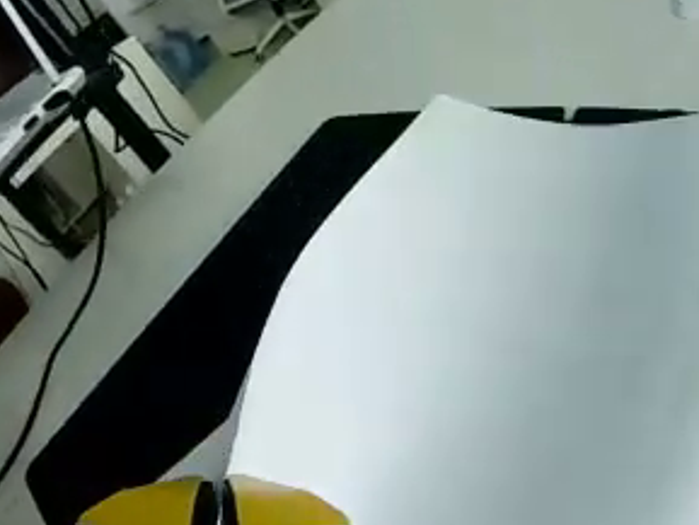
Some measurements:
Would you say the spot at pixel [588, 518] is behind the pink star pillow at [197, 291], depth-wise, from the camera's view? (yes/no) This image doesn't seem to have a pink star pillow in it.
